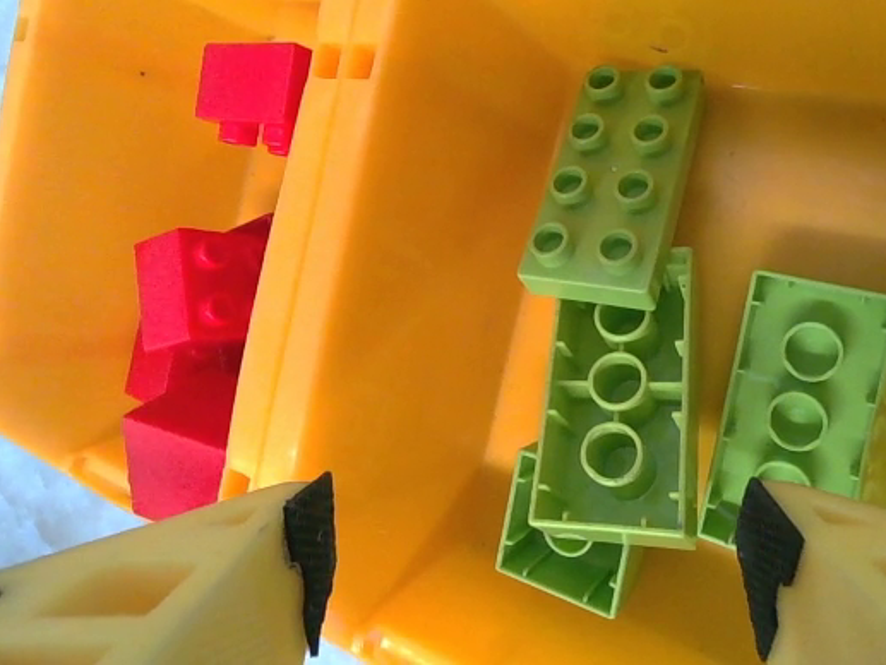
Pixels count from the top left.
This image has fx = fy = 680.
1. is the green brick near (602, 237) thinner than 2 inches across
yes
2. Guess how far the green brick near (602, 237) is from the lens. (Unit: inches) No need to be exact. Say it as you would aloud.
six inches
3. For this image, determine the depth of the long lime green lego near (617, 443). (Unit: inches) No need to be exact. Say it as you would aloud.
six inches
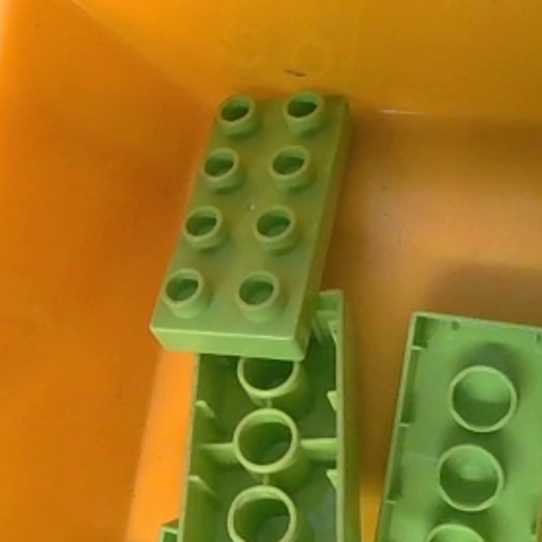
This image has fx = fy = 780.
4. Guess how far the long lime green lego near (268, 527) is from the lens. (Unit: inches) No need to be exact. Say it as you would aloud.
six inches
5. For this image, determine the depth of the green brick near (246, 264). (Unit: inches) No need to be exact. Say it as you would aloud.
six inches
